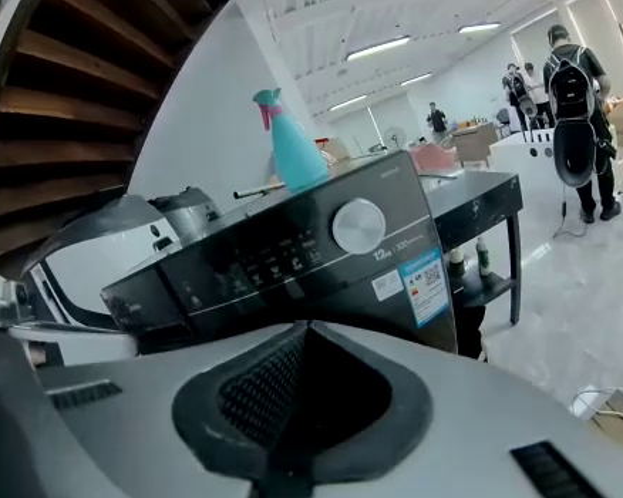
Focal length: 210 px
### Work out which of point 113,215 and point 307,167 is closer to the camera.
Point 307,167.

### Work out which of point 411,113 and point 171,117 is closer to the camera.
Point 171,117.

### Work out which of point 135,181 and point 343,127 is closer to the camera.
Point 135,181.

### What's the length of the vector from point 135,181 to point 113,215?
132cm.

### camera to point 381,239 distance pls
25cm.

### how far away is point 171,117 from point 307,167
172cm.

### Measure point 381,239 to point 411,113, straight line.
693cm.

